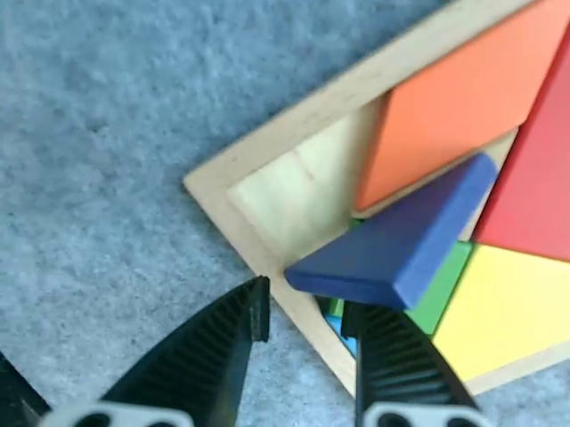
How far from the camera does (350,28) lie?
0.334 feet

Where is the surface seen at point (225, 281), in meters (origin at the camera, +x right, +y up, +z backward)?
(-0.023, -0.023, -0.136)

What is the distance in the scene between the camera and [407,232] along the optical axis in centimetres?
9.4

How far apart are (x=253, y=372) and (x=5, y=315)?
0.091 m

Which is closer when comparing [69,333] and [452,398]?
[452,398]

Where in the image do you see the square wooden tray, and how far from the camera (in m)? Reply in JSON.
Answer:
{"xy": [267, 258], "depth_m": 0.123}

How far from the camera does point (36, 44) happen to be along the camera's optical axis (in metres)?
0.105

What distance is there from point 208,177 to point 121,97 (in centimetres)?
3.2

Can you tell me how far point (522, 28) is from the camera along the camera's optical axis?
9.3cm

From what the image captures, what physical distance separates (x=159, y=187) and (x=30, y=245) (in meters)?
0.050

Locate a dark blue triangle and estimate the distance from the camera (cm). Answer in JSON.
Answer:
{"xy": [401, 245], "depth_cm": 9.2}

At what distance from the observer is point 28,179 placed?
122 mm

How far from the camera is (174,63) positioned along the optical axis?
4.20 inches

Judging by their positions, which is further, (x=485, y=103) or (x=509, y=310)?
(x=509, y=310)

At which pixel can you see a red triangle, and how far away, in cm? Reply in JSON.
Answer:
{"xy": [538, 178], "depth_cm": 10.7}

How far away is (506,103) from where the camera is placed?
99 millimetres

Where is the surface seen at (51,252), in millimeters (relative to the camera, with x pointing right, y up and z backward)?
(-80, -13, -132)

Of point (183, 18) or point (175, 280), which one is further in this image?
point (175, 280)

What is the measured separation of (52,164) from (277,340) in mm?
93

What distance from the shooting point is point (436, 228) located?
0.090 metres
